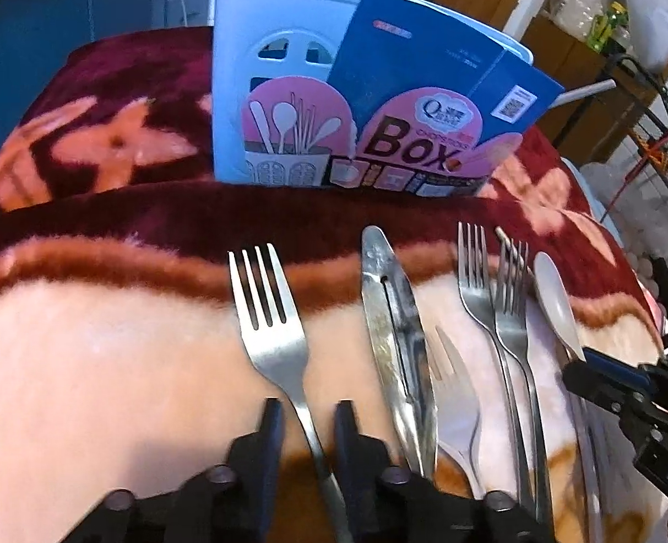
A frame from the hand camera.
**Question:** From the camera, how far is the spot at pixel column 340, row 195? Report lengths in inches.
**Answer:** 7.3 in.

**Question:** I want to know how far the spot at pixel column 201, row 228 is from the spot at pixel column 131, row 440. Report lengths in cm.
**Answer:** 9.9 cm.

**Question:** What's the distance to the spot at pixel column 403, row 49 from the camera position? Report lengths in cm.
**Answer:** 11.5 cm.

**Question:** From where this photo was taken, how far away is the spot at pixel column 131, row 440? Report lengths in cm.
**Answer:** 9.6 cm.

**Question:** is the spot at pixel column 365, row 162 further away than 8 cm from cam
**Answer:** Yes.

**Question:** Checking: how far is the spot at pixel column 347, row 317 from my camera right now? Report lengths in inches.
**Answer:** 5.7 in.

